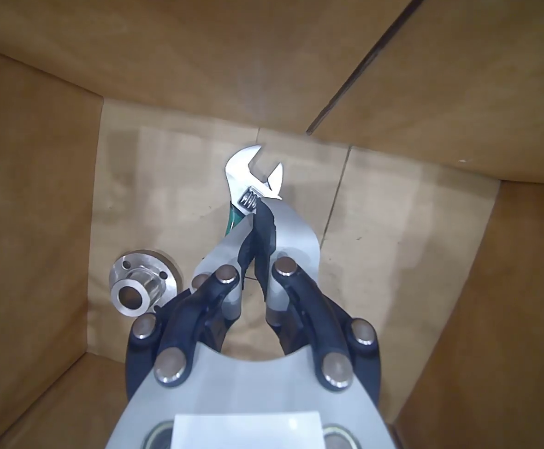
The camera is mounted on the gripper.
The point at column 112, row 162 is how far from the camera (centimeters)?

15

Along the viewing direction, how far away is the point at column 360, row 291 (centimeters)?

17

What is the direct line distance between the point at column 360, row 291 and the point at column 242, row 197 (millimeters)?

113

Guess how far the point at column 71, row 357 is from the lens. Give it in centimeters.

17

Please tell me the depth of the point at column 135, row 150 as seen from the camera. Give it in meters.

0.15

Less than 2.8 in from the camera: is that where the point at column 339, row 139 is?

No.

